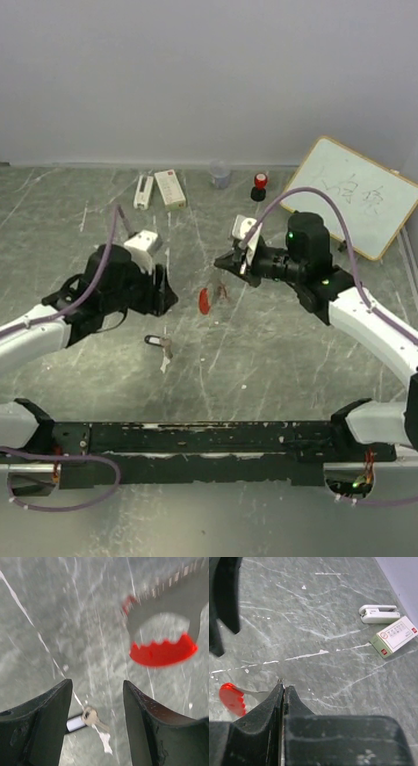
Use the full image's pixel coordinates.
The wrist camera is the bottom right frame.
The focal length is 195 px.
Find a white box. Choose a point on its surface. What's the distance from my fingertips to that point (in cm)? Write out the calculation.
Where the fingertips would meet: pixel (288, 687), depth ≈ 14.9 cm
White box: pixel (395, 635), depth ≈ 43.7 cm
Ahead = object depth − fingertip depth = 43.7 − 14.9 = 28.8 cm
Right of the fingertips ≈ 23.6 cm
Down from the fingertips ≈ -8.6 cm
Straight-line distance = √(ahead² + right² + down²) = √(28.8² + 23.6² + (-8.6)²) = 38.2 cm
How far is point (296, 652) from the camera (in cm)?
39.8
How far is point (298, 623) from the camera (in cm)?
42.9
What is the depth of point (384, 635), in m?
0.430
